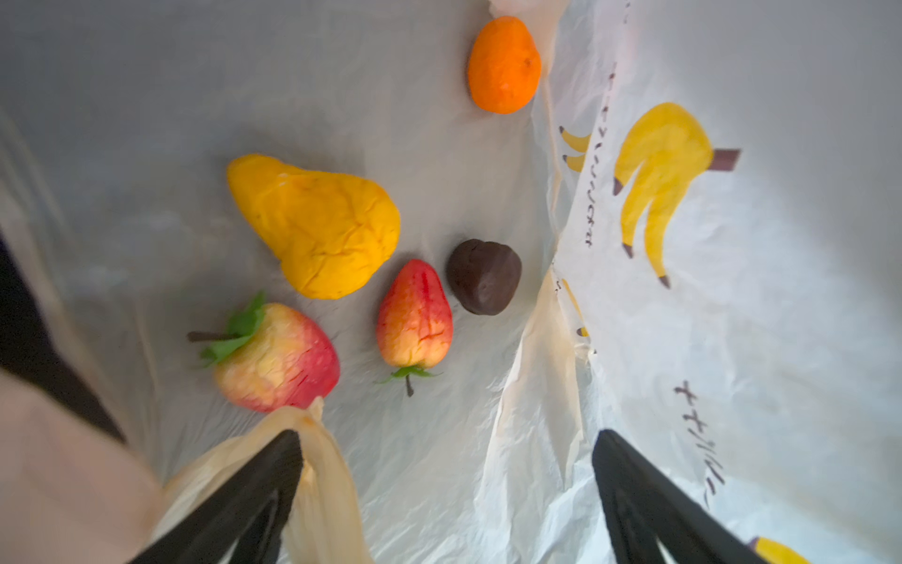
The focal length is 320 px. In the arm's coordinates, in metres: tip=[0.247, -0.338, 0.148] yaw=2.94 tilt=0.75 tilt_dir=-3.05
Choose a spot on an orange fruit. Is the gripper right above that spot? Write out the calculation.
Orange fruit: at (505, 64)
Spot straight below the gripper: (315, 338)
Error right in the picture ≈ 0.144 m
Error up in the picture ≈ 0.149 m
Picture right, in the arm's axes = (cos(yaw), sin(yaw)) = (cos(2.94), sin(2.94)) = (-0.980, 0.200)
Picture up, in the arm's axes = (-sin(yaw), cos(yaw)) = (-0.200, -0.980)
Move = error right × picture right + error up × picture up = 0.144 × (-0.980, 0.200) + 0.149 × (-0.200, -0.980) = (-0.171, -0.117) m
New position = tip + move = (0.247, -0.338) + (-0.171, -0.117) = (0.076, -0.455) m
Distance to move = √((-0.171)² + (-0.117)²) = 0.207 m
Lined up (within 0.02 m)? 0.207 ≥ 0.02, so no
